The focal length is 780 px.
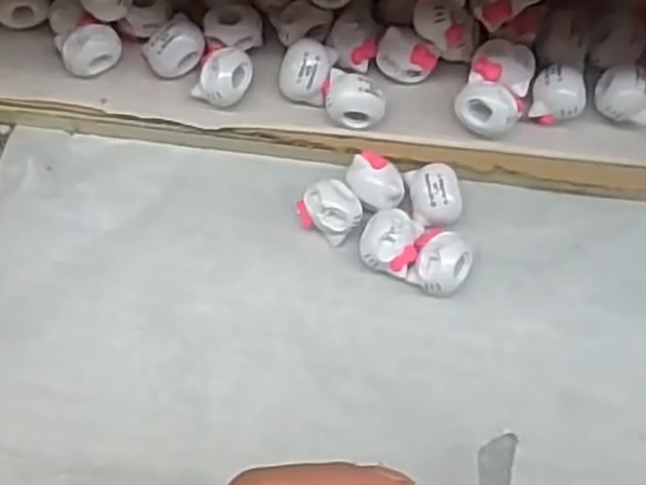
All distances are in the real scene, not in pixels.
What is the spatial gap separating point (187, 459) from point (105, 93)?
16.0cm

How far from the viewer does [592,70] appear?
13.63 inches

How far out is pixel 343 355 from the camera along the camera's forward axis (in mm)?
311

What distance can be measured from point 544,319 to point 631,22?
13.0 cm

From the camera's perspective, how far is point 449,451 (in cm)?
30.1

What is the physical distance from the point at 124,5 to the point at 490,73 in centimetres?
15.6

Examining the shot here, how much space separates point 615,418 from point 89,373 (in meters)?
0.20

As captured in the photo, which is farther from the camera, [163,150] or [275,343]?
[163,150]

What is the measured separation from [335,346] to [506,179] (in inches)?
4.03

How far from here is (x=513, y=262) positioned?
0.33 m

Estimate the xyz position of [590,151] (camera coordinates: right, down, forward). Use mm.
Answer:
(112, -38, 341)

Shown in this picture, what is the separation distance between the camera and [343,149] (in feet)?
1.10

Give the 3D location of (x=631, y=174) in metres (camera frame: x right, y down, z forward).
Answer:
(0.127, -0.028, 0.336)

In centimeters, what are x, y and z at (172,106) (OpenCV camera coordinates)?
(-6.5, -5.8, 33.2)

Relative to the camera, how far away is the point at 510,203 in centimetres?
34.3

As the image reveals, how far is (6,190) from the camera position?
321 mm

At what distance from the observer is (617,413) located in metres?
0.31

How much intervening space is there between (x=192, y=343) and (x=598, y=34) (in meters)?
0.22

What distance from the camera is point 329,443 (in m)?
0.30

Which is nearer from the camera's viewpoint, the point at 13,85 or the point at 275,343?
the point at 275,343
